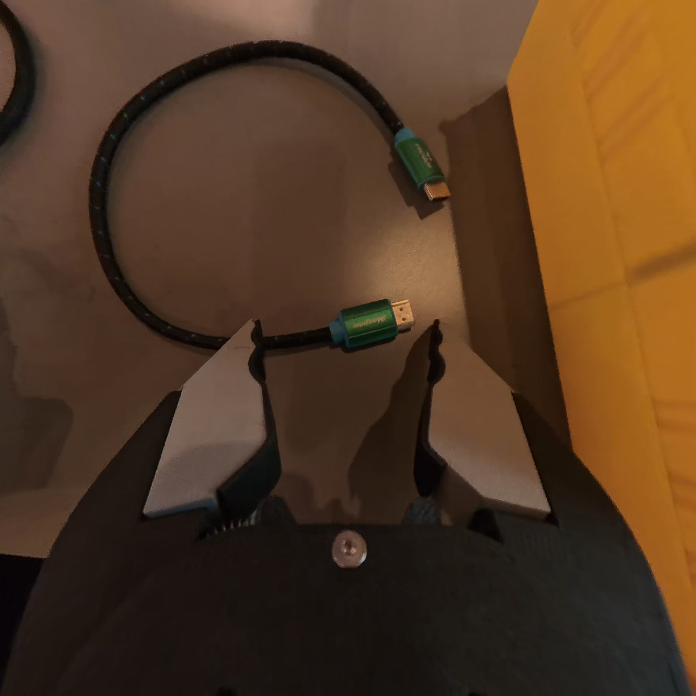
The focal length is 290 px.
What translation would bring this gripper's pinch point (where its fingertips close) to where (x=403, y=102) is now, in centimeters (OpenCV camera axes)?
(3.2, -12.7, 1.4)

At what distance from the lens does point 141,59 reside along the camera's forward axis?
17.0 cm

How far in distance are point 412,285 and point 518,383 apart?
75 mm

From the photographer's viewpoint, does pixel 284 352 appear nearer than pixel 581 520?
No

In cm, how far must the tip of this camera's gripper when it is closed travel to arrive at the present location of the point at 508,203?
11.0

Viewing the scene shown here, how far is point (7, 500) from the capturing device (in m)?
0.14

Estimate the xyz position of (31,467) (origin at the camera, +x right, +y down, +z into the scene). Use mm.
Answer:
(-159, 60, 147)

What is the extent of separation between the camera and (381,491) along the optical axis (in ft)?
0.48

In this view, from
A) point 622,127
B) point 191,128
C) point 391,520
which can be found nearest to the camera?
point 622,127

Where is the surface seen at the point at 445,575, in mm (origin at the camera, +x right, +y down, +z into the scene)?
(16, 36, 47)

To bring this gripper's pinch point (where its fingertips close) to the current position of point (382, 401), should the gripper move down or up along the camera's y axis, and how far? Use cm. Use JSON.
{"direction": "down", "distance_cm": 4.1}

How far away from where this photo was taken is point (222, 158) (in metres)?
0.16

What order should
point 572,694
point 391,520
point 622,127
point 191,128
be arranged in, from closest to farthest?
point 572,694, point 622,127, point 391,520, point 191,128

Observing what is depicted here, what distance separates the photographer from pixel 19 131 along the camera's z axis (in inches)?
6.52

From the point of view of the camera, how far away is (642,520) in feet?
0.34

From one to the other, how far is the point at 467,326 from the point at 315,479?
111 millimetres

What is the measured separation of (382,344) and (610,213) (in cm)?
10.2

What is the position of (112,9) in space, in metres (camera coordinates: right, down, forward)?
(-0.140, -0.201, 0.174)

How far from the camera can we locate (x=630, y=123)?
0.306 feet

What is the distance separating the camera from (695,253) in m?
0.08

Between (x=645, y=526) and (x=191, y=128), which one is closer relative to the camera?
(x=645, y=526)

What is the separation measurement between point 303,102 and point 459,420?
0.19m

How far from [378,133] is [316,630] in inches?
8.05

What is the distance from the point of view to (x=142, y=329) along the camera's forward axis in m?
0.15

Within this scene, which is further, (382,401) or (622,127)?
(382,401)

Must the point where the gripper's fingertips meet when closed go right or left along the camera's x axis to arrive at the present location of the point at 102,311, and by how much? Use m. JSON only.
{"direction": "left", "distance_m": 0.130}

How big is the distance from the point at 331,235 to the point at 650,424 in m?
0.15
